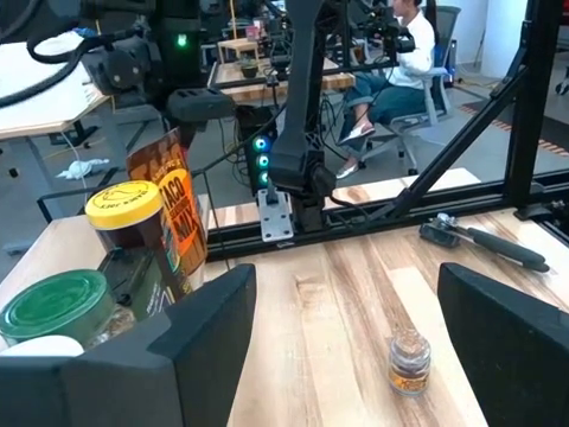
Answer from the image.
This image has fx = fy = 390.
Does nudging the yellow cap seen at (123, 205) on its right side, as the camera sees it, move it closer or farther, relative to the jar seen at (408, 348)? Farther
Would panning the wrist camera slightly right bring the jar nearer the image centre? Yes
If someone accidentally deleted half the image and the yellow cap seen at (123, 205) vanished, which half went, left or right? Left
